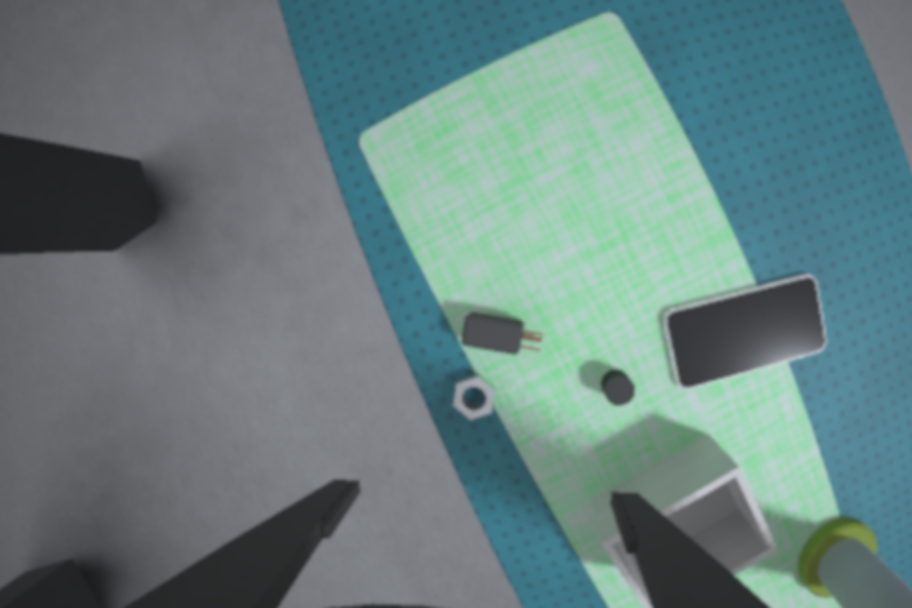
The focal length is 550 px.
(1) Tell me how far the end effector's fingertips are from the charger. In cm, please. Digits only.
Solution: 28.1
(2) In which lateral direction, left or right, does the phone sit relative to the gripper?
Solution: right
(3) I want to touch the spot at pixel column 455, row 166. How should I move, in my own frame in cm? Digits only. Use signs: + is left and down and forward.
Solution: 4.8, -14.2, 31.4
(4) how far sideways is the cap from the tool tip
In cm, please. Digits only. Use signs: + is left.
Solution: -8.6
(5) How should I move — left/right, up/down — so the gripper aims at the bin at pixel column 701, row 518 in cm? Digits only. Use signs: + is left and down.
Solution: -17.4, 17.2
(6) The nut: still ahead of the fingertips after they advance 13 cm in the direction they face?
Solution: yes
